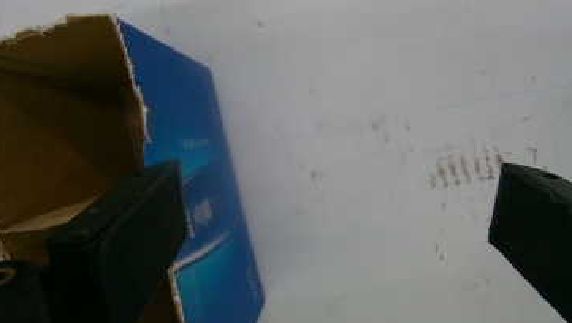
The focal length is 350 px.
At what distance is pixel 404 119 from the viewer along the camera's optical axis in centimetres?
32.9

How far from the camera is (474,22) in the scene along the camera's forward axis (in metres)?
0.31

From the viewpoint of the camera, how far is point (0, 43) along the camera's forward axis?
7.49 inches

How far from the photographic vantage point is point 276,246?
0.36 meters

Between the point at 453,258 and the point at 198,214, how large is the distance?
25.6 cm

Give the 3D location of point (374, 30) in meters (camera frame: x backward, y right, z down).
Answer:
(-0.322, 0.085, -0.125)

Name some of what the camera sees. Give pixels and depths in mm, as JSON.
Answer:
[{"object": "cardboard box", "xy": [54, 129], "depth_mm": 257}]

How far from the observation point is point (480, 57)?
31.4cm

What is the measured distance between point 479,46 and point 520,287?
0.795 feet

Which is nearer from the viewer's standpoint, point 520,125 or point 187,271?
point 187,271

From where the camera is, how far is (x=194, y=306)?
212mm

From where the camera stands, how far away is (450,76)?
0.32 meters

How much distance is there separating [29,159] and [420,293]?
0.35 metres

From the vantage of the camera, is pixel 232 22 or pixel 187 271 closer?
pixel 187 271

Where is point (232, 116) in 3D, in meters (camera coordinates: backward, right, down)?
(-0.348, -0.054, -0.046)

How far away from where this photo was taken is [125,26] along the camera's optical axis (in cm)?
19.5

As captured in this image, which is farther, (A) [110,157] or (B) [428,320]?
(B) [428,320]

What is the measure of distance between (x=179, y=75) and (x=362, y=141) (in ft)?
0.58
